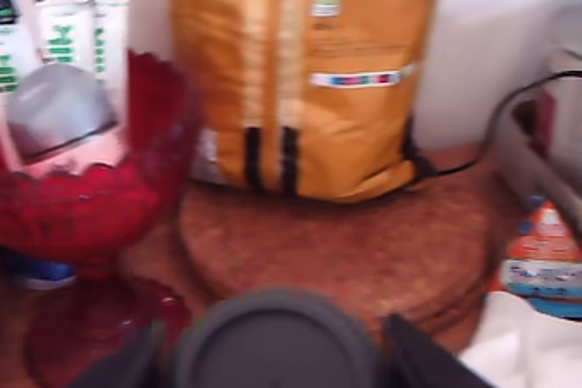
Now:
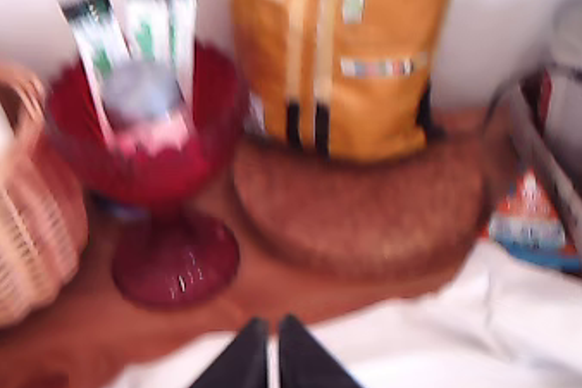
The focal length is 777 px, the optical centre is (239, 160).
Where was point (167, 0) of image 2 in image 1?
[91, 0]
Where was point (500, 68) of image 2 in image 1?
[480, 101]
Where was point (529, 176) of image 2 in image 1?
[547, 209]
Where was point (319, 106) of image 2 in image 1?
[285, 130]
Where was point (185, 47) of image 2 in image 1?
[115, 54]
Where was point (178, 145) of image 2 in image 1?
[112, 173]
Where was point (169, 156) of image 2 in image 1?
[101, 188]
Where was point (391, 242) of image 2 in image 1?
[387, 298]
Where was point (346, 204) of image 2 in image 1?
[325, 256]
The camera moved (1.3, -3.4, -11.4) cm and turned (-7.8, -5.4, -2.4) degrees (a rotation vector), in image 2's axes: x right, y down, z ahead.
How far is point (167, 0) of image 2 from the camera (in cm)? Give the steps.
Match in image 1: (91, 0)
Lens distortion: small
Corrected for the turn = (91, 0) rotated by (7.8, 5.4, 2.4) degrees = (171, -116)
Parallax in y = -116 − 0 = -116 px
Pixels from centre = -116 − 160 = -276 px
Depth = (focal length × move down − pixels from centre × move ahead) / parallax = (777 × (-3.4) − (-276) × (-11.4)) / (-116) = (-2641.8 − 3146.4) / (-116) = -5788.2 / (-116) = 49.9 cm
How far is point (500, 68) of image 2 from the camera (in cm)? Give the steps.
Match in image 1: (480, 101)
Lens distortion: small
Corrected for the turn = (480, 101) rotated by (7.8, 5.4, 2.4) degrees = (573, 1)
Parallax in x = 573 − 500 = 73 px
Pixels from centre = 573 − 239 = 334 px
Depth = (focal length × move right − pixels from centre × move ahead) / parallax = (777 × 1.3 − 334 × (-11.4)) / 73 = (1010.1 − (-3807.6)) / 73 = 4817.7 / 73 = 66.0 cm
